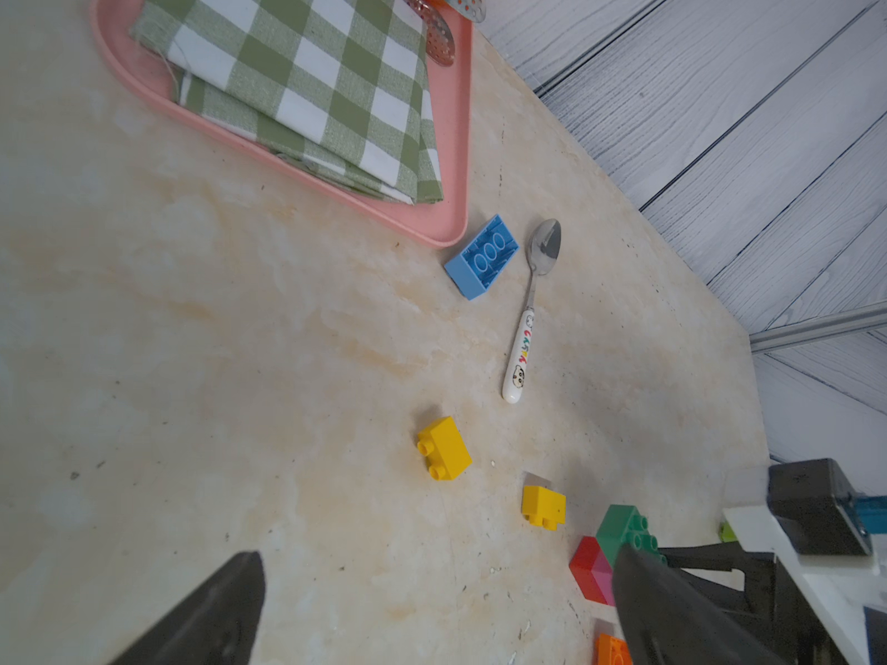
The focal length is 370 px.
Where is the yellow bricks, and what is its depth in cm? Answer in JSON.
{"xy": [443, 449], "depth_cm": 22.8}
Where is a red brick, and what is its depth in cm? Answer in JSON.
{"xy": [586, 566], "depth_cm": 28.5}
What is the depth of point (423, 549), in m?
0.222
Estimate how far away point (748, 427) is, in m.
0.652
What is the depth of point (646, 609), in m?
0.076
